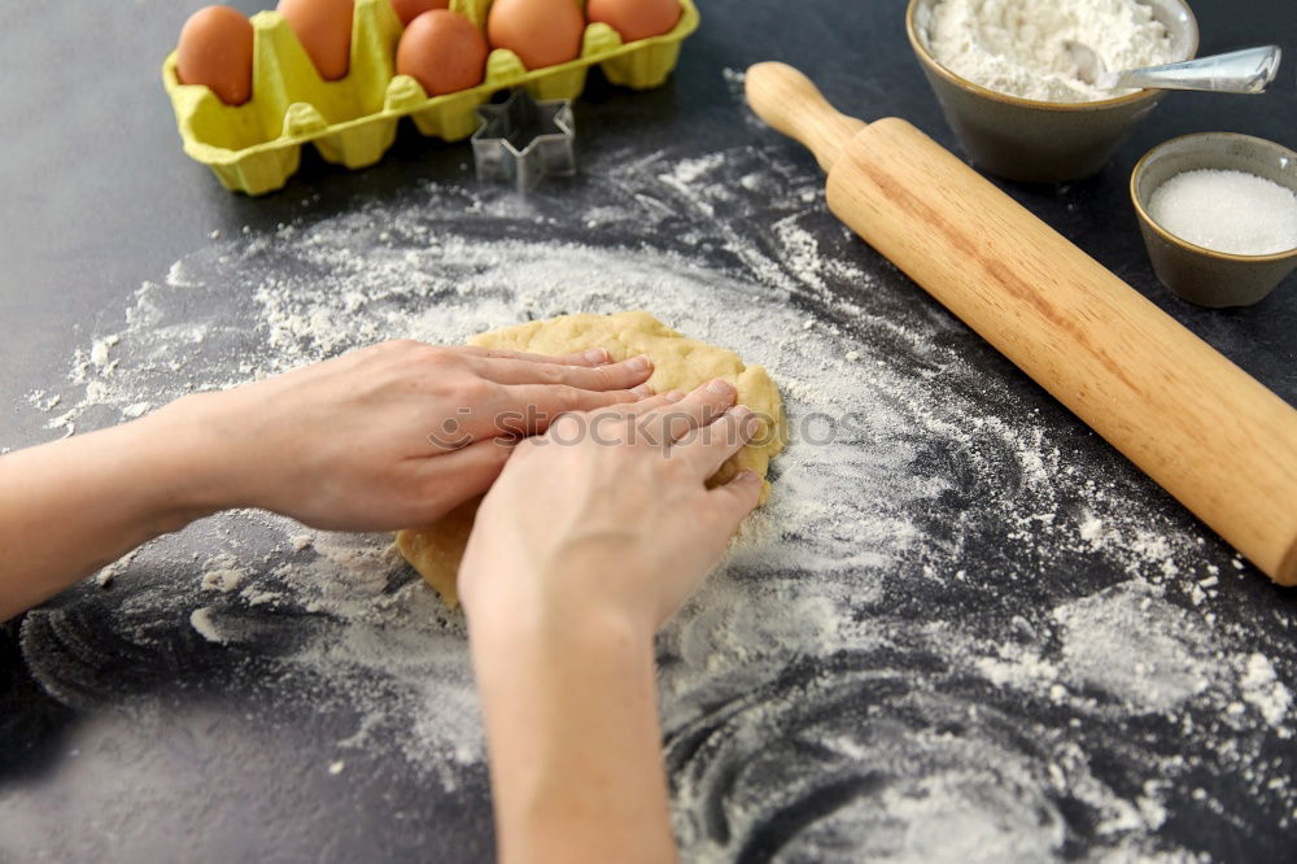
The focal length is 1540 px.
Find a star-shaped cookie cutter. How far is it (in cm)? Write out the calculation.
Position in the image: (524, 140)
Edges: (474, 151), (575, 129)
Size in pixels = √((575 - 474)² + (151 - 129)²) = 103 px
Actual size ≈ 6.3 cm
Depth = focal length · actual size / size in pixels = 1540 · 6.3 / 103 = 94.2 cm
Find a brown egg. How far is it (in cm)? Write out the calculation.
Position in the image: (442, 52)
Edges: (401, 39), (485, 66)
Size in pixels = √((485 - 401)² + (66 - 39)²) = 88 px
Actual size ≈ 5.3 cm
Depth = focal length · actual size / size in pixels = 1540 · 5.3 / 88 = 92.8 cm
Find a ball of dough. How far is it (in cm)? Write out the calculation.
Position in the image: (666, 374)
Edges: (397, 533), (728, 350)
Size in pixels = √((728 - 397)² + (533 - 350)²) = 378 px
Actual size ≈ 19.7 cm
Depth = focal length · actual size / size in pixels = 1540 · 19.7 / 378 = 80.3 cm
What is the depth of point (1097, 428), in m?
0.775
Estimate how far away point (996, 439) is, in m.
0.795
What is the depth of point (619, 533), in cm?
66.7
